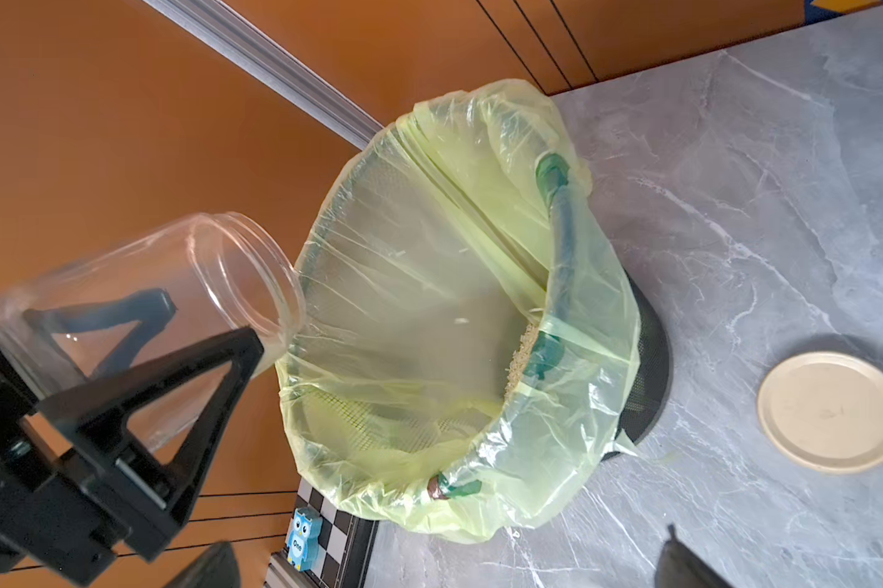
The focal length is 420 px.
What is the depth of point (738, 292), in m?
0.370
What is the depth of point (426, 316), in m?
0.387
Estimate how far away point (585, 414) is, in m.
0.192
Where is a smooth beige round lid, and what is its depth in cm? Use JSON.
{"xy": [832, 404], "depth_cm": 30.2}
